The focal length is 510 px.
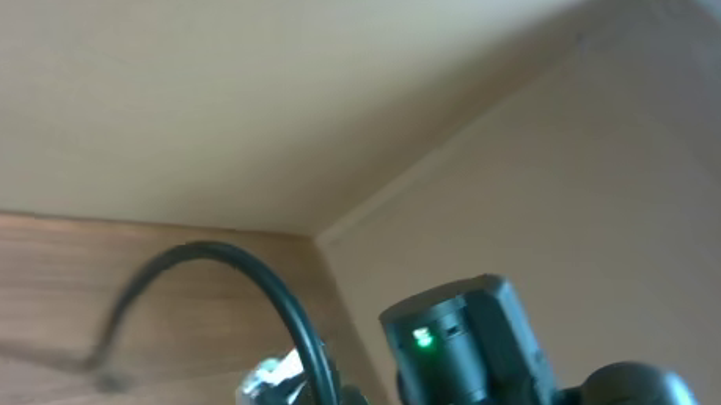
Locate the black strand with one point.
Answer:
(245, 262)

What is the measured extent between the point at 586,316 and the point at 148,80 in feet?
2.34

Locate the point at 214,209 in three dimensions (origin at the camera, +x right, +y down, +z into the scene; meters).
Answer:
(-0.235, 0.012, 0.807)

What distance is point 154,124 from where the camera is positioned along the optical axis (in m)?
0.58

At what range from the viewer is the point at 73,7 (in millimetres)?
417

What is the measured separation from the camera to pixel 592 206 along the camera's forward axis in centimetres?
82.8

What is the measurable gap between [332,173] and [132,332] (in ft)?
1.36

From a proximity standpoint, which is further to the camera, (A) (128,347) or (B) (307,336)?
(A) (128,347)

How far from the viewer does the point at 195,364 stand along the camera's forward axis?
26.19 inches

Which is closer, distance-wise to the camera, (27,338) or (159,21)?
(159,21)

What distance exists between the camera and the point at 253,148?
28.17 inches

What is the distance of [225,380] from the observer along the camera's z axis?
68.9 centimetres

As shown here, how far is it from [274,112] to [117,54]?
225 mm

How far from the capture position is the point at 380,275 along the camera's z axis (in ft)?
3.30

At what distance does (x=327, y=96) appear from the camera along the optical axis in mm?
695

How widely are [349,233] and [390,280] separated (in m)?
0.14

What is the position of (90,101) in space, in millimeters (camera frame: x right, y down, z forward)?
(-276, -103, 511)
